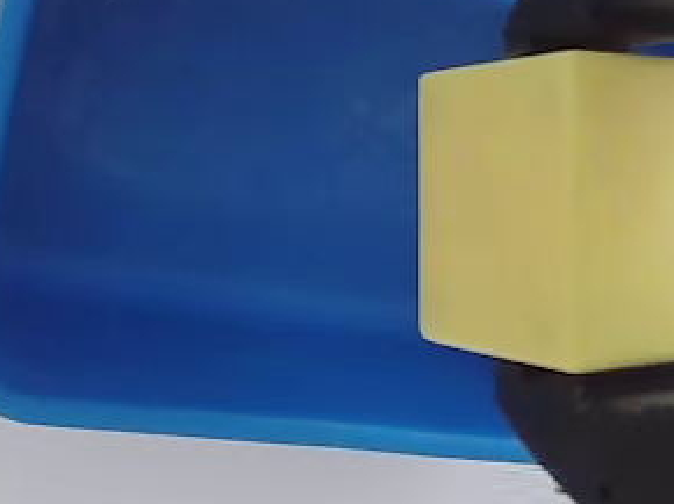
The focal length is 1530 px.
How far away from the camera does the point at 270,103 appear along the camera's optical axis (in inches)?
9.70

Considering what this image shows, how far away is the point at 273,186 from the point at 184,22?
3.3 cm

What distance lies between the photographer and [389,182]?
260 millimetres

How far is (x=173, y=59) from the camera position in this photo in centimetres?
23.8

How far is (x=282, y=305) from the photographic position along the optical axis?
0.26m

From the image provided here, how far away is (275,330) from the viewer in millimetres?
260

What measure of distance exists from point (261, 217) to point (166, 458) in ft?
0.16

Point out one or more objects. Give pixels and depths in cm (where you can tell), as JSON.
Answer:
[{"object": "yellow cube", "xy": [607, 205]}, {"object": "blue rectangular bin", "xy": [224, 198], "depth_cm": 25.0}]

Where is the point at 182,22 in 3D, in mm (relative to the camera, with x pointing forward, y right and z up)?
(235, -24, 36)

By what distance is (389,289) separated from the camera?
0.27 meters

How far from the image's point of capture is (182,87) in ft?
0.79

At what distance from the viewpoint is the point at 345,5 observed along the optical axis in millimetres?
244

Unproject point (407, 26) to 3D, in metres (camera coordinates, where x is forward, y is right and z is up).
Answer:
(0.249, 0.012, 0.037)
